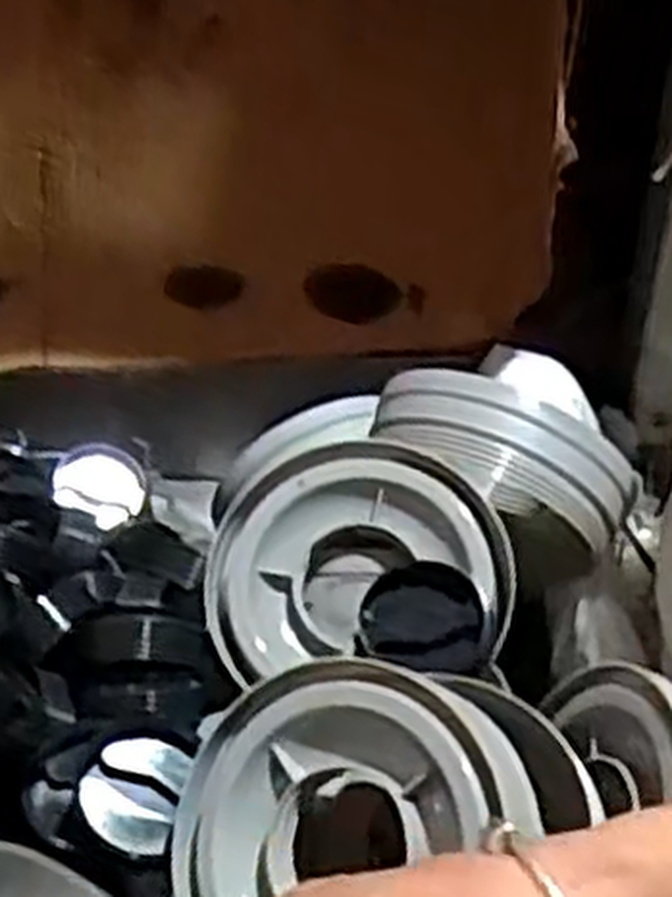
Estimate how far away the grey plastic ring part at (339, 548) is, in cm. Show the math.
Opposite edges: (206, 561), (515, 561)
Actual size ≈ 16.7 cm
Apparent size = 515 − 206 = 309 px
Focal length ≈ 1340 px
Distance from the camera = focal length × actual size / apparent size = 1340 × 16.7 / 309 = 72.4 cm
